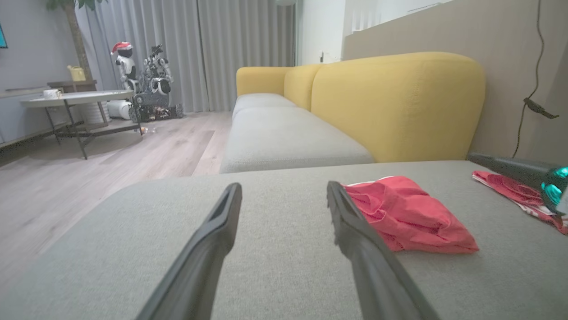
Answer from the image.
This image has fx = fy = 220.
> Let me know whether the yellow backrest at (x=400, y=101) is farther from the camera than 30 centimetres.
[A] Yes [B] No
[A] Yes
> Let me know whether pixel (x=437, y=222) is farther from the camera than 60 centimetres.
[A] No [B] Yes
[A] No
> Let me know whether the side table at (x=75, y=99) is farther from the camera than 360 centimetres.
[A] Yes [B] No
[B] No
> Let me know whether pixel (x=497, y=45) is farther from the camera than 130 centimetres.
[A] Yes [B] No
[B] No
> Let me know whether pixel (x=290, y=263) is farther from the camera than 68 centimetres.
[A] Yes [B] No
[B] No
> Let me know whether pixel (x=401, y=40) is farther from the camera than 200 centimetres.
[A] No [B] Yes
[A] No
